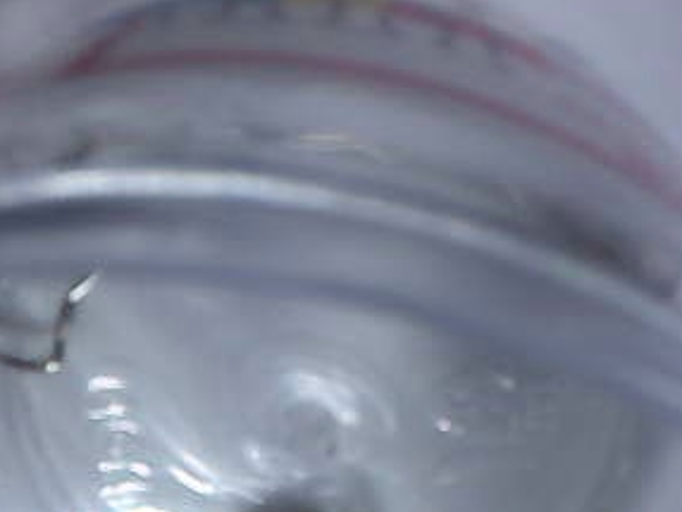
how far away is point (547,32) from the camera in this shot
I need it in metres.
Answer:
The depth is 0.106 metres.
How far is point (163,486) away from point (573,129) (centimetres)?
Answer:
Around 6.4 centimetres, point to point.
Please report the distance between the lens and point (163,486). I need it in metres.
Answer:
Around 0.132 metres.
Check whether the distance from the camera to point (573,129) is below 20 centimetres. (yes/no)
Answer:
yes
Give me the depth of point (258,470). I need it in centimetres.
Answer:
About 12.8 centimetres.
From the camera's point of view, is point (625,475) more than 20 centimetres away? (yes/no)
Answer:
no
